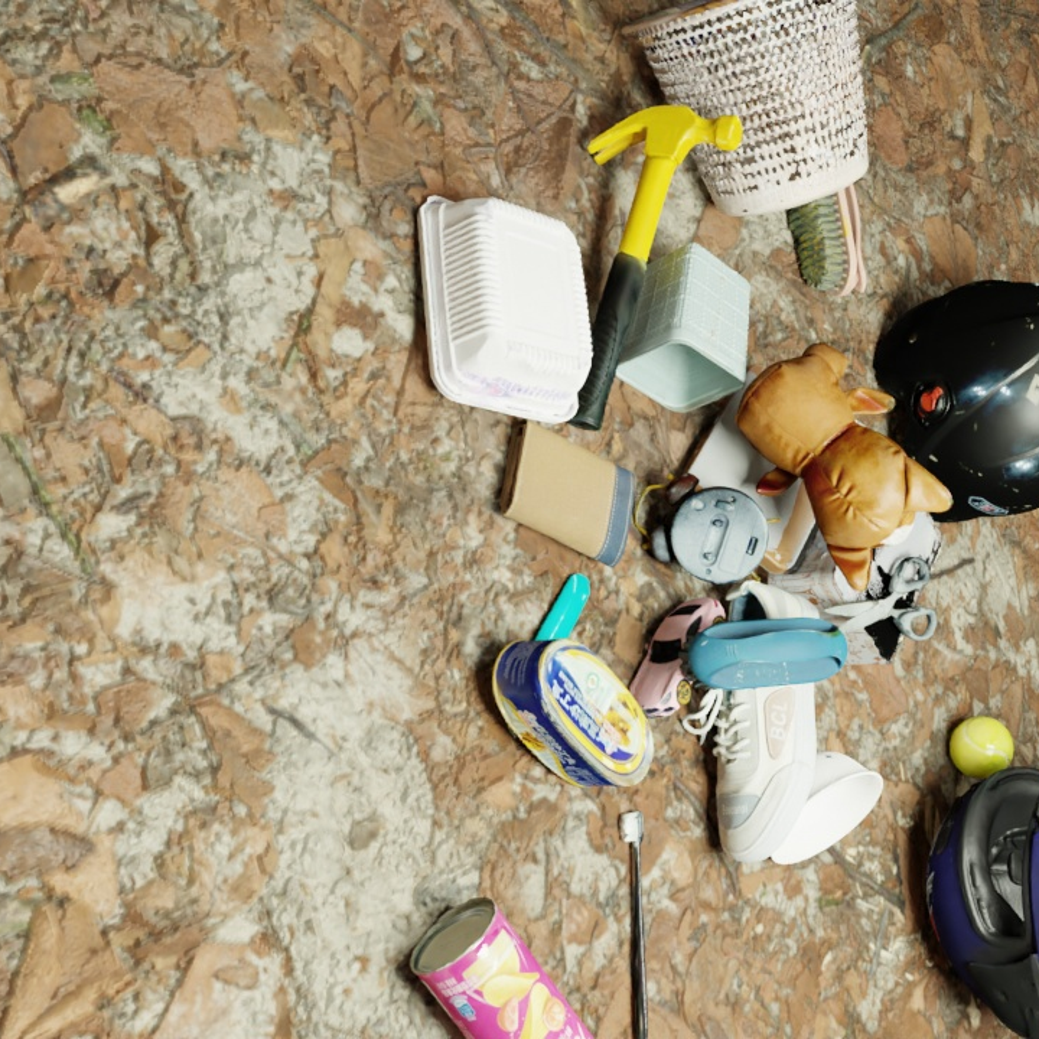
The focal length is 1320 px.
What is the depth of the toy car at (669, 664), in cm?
109.8
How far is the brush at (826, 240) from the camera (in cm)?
136.3
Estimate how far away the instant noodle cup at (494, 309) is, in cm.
103.2
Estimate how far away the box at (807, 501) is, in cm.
124.3
